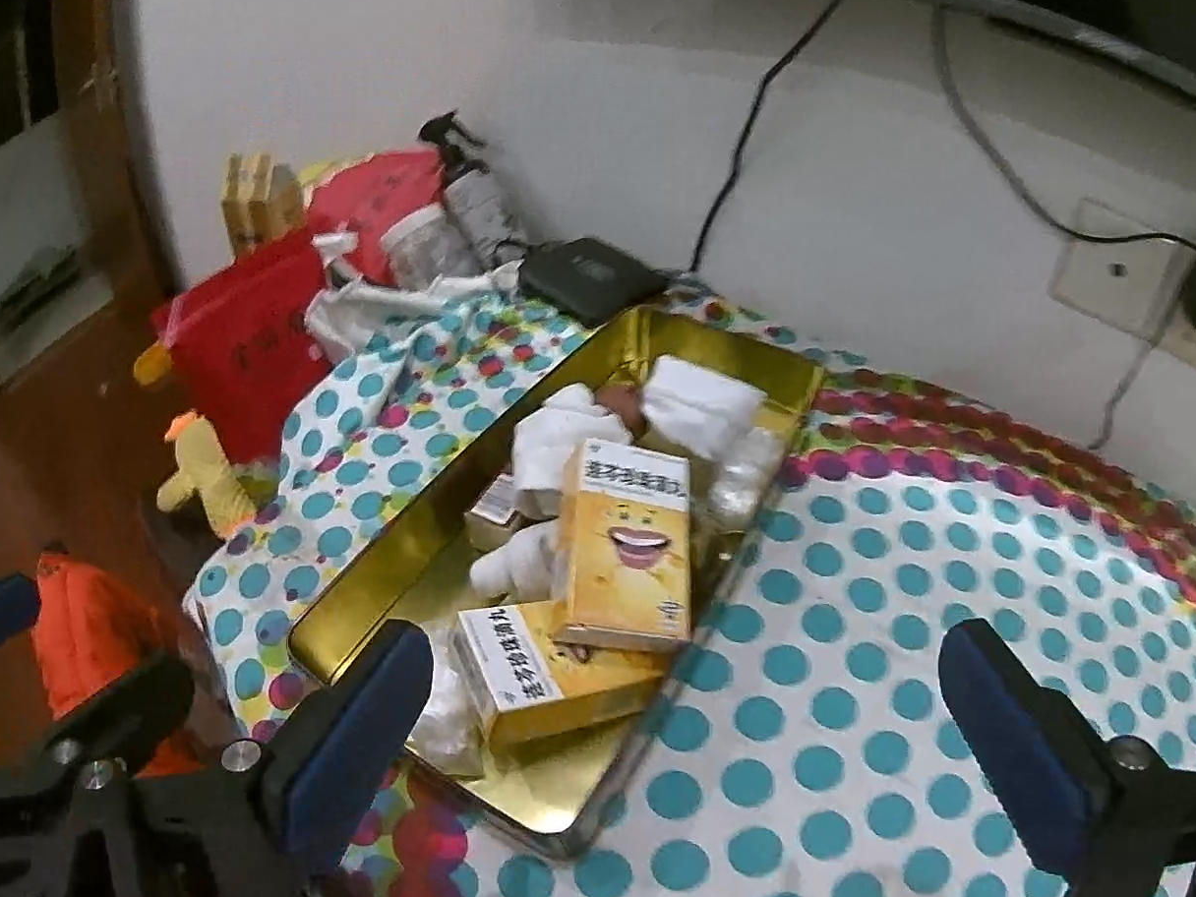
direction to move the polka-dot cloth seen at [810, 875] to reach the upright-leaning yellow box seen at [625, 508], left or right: left
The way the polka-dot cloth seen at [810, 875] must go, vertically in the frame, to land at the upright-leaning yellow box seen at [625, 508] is up.
